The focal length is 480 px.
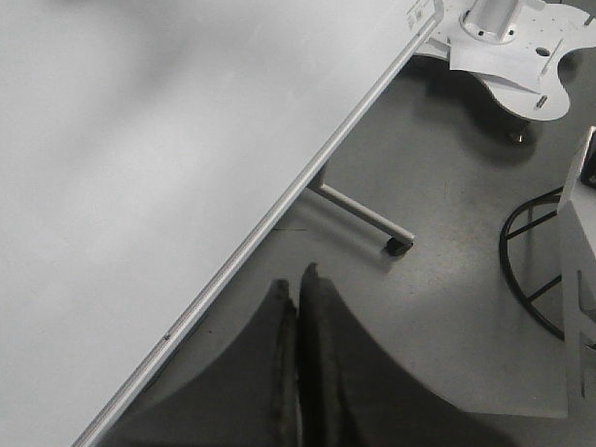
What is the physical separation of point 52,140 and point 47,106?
2.2 cm

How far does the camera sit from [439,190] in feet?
5.060

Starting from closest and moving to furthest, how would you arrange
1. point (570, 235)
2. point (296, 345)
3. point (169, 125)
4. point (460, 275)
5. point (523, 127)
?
point (296, 345)
point (169, 125)
point (570, 235)
point (460, 275)
point (523, 127)

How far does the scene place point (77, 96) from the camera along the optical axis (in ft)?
1.062

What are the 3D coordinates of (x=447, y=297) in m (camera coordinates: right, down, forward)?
(0.416, 0.206, 1.332)

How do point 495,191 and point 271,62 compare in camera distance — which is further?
point 495,191

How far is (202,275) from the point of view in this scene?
1.437 feet

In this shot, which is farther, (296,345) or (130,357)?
(130,357)

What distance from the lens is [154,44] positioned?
353mm

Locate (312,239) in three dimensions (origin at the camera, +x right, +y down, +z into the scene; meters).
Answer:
(0.042, 0.046, 1.379)

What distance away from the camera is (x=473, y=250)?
143.3 cm

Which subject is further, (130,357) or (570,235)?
(570,235)

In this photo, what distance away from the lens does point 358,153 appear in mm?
1587

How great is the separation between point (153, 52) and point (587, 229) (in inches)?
16.31

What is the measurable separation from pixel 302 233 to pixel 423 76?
901 mm

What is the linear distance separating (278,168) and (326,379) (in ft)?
1.350

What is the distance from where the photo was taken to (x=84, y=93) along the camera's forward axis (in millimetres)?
327

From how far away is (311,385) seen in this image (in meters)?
0.100

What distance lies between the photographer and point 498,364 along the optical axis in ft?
4.083

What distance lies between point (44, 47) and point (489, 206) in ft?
4.782

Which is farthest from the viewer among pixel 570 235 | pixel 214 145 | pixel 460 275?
pixel 460 275

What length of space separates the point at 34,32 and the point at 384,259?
117.6 centimetres

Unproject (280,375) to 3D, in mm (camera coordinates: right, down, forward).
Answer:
(-3, 26, 84)
